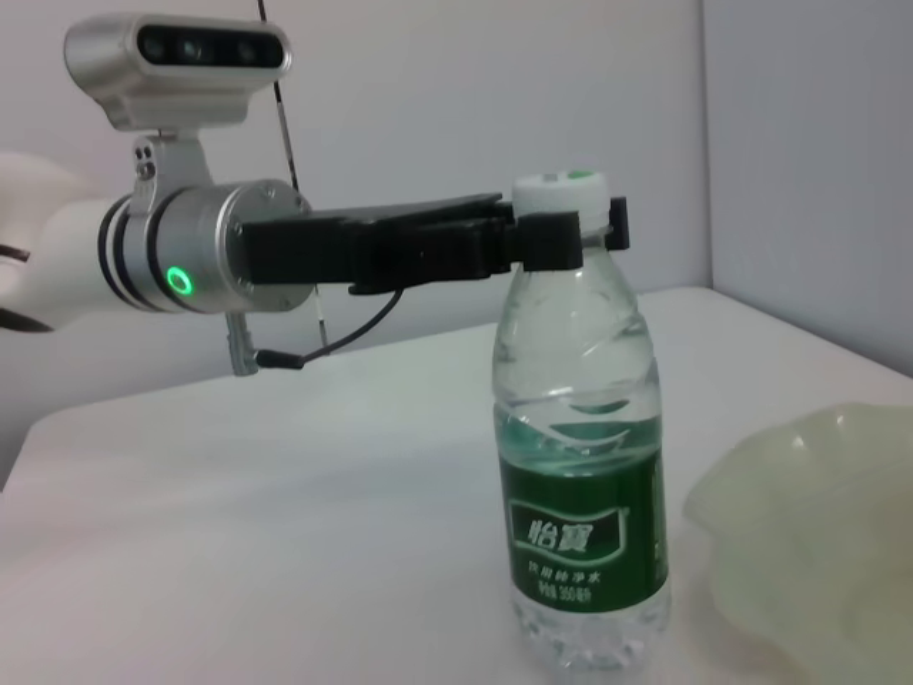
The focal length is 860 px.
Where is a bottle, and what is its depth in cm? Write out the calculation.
Position in the image: (578, 413)
Opposite edges: (495, 431), (661, 423)
Size in the image = √((661 - 495)² + (431 - 423)²) = 166 px
Real size ≈ 6.0 cm
Depth = focal length · real size / size in the image = 860 · 6.0 / 166 = 31.1 cm
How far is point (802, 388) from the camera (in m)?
0.59
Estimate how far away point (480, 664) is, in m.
0.37
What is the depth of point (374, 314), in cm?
78.3
